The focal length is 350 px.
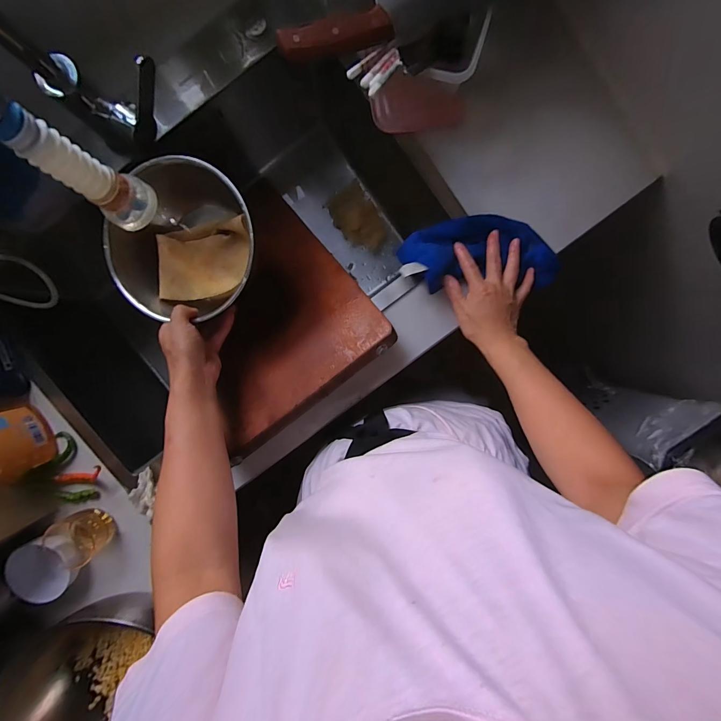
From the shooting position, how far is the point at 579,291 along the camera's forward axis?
769 mm

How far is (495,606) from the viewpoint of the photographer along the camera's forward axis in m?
0.17

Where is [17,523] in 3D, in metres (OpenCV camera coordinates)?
(-0.506, 0.240, 0.516)

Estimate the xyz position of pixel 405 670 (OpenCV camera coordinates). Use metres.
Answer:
(0.022, 0.149, 0.168)

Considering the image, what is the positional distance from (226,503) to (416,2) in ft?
2.23

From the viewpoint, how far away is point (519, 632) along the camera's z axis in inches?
6.36

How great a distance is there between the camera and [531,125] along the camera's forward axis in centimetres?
50.4

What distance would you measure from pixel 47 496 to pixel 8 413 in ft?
0.51

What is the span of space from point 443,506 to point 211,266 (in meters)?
0.42

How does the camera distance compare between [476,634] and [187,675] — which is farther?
[187,675]

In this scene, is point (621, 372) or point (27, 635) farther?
point (621, 372)

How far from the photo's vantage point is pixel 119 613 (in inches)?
19.56

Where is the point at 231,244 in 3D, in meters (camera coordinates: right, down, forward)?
(-0.178, -0.160, 0.481)

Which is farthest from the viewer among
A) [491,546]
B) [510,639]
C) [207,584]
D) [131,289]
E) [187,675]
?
[131,289]

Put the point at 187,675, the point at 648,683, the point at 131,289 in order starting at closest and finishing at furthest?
the point at 648,683
the point at 187,675
the point at 131,289

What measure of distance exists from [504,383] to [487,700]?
0.34 meters

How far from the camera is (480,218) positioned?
19.57 inches

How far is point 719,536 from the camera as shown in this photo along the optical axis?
7.46 inches

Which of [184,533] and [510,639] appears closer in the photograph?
[510,639]

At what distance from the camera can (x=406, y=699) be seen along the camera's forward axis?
0.16 m

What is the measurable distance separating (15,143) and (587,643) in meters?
0.43

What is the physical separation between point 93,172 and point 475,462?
1.218 feet

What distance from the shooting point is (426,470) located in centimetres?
28.7
